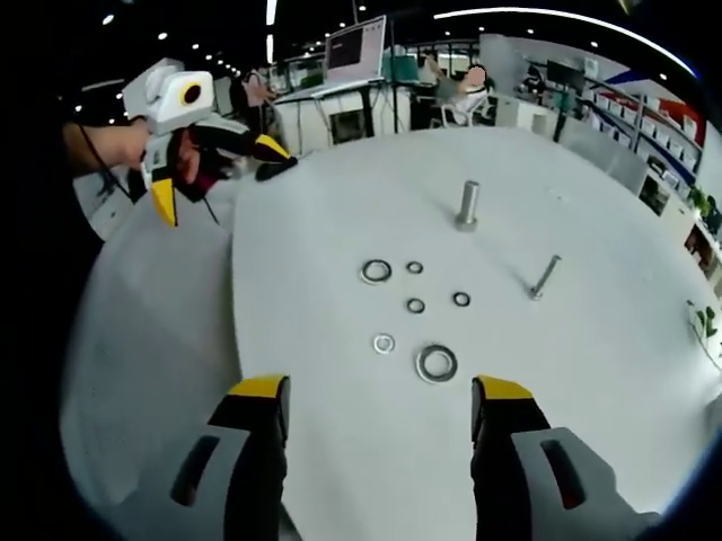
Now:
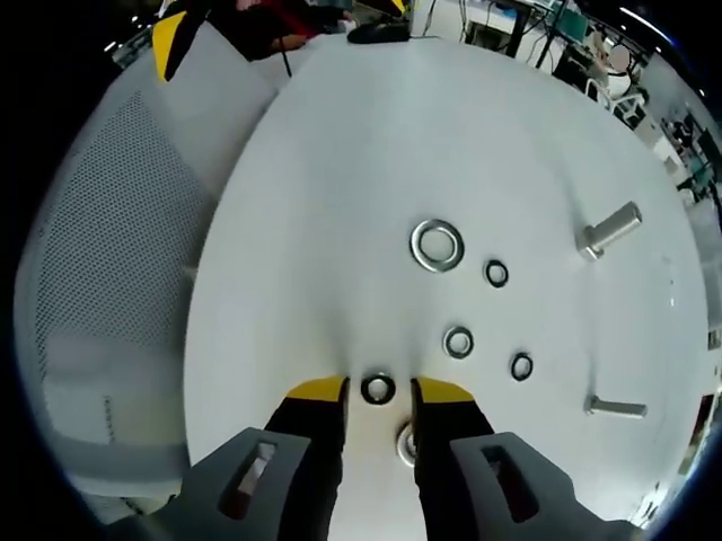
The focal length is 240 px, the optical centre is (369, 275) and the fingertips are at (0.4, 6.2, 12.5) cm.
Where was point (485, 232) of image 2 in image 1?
[398, 249]
